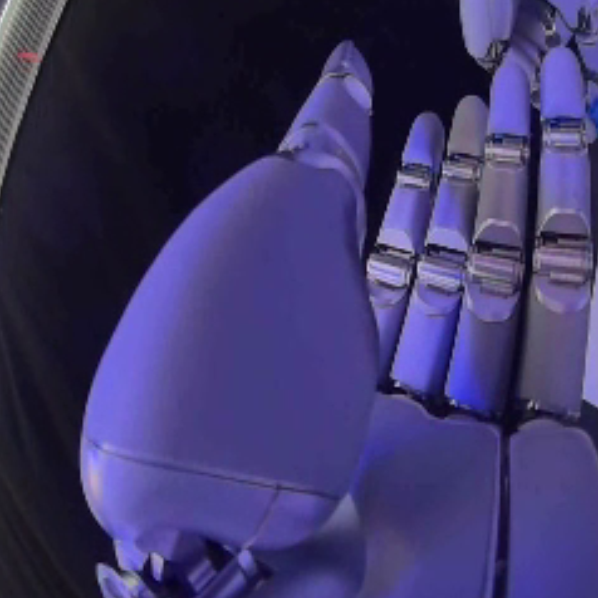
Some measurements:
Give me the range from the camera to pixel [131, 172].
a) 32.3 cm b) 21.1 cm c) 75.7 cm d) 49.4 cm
c
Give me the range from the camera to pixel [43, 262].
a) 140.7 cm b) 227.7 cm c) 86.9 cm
c
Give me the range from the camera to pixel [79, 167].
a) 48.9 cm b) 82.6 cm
b
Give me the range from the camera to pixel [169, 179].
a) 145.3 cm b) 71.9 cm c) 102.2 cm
b
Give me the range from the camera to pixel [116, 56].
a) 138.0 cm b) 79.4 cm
b
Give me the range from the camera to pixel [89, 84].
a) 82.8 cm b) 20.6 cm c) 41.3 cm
a
